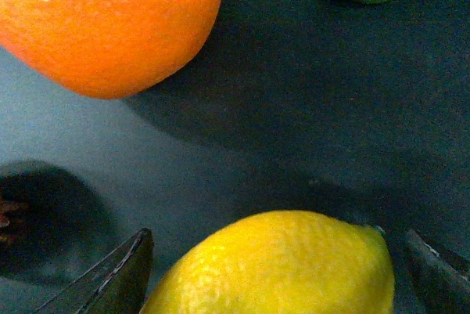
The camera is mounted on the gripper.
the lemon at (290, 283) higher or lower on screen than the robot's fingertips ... lower
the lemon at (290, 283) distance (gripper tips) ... 0.026 m
